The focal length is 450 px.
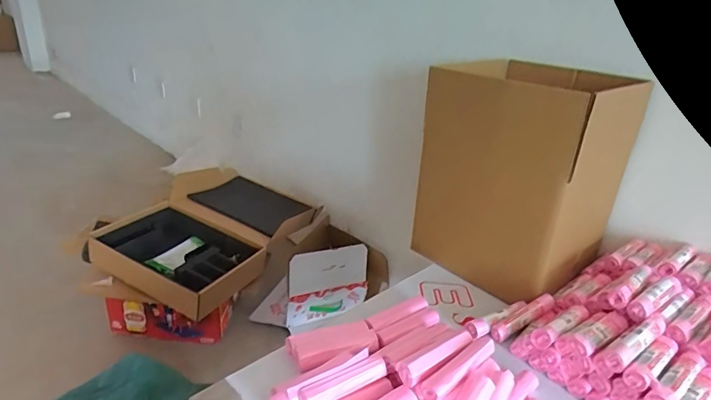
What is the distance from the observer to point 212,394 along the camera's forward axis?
0.593 meters

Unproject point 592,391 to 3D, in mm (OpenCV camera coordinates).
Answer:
(320, 259, 603)

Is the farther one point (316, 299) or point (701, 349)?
point (316, 299)

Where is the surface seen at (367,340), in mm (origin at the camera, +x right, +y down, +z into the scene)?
(19, 209, 661)

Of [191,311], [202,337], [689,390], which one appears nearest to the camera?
[689,390]

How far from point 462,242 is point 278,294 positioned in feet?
2.604

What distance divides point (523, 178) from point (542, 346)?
27.0cm

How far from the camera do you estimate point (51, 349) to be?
1.408 meters

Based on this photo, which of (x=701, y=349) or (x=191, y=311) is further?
(x=191, y=311)

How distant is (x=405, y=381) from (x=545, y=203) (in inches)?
14.19

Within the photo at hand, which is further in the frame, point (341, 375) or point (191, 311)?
point (191, 311)

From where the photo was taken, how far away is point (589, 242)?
818 mm

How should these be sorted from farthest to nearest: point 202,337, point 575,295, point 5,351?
point 5,351
point 202,337
point 575,295

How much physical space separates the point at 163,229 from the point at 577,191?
1.122 metres

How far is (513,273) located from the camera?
769 mm

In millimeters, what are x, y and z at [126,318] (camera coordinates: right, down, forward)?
(-665, 344, 1290)

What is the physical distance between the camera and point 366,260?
1381 mm

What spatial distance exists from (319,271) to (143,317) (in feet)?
1.705

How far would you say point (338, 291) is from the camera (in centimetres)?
135.5

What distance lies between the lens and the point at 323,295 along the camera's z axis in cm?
133.8

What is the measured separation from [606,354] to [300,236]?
984mm

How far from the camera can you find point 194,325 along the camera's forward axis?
1.273 meters

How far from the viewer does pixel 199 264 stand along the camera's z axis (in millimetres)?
1159
